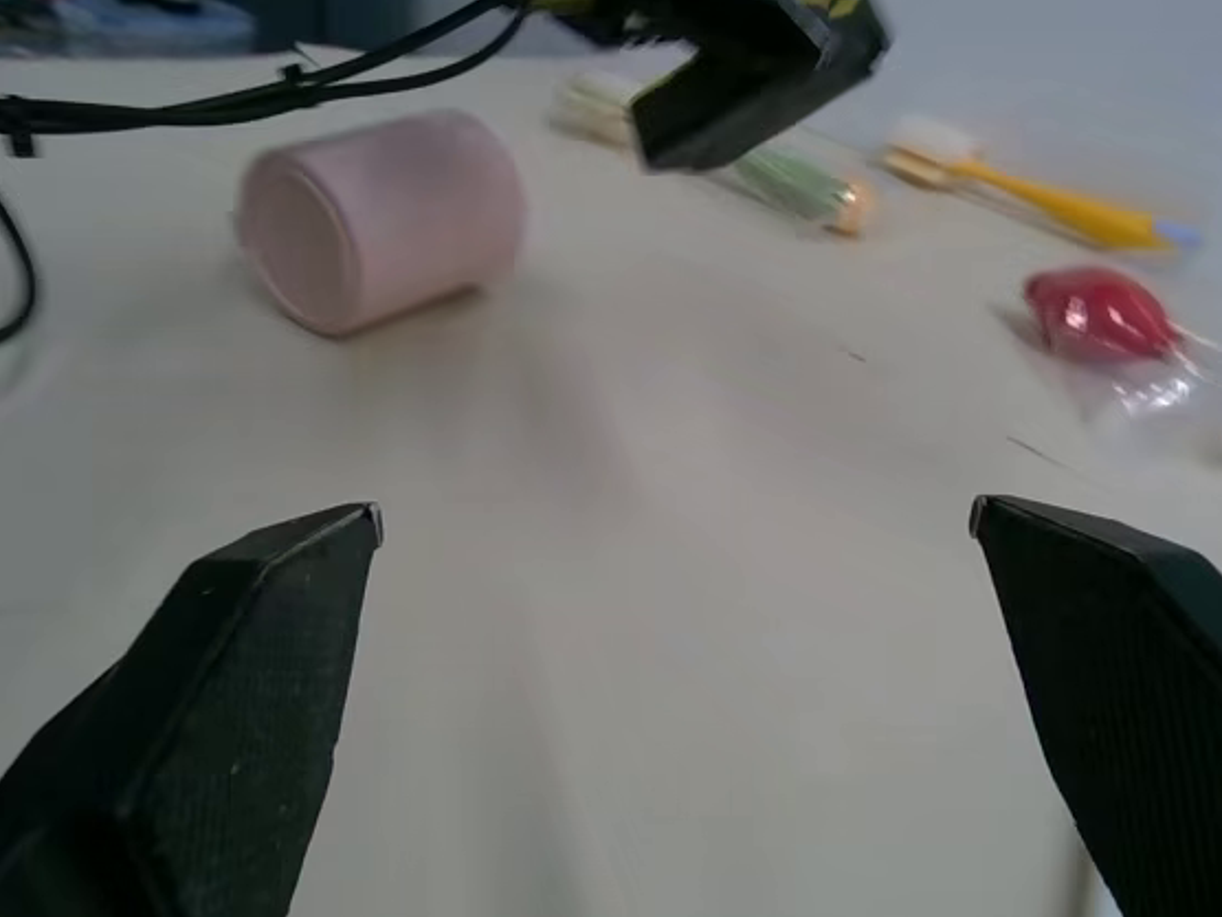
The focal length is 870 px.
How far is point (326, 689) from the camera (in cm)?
8.5
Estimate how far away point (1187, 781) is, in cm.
6.5
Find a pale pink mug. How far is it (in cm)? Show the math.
Location: (383, 218)
Opposite edges: (247, 260), (519, 179)
Size in the image = √((519 − 247)² + (260 − 179)²) = 284 px
True size ≈ 12.1 cm
Depth = focal length × true size / size in the image = 870 × 12.1 / 284 = 37.1 cm
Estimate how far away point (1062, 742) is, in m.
0.08
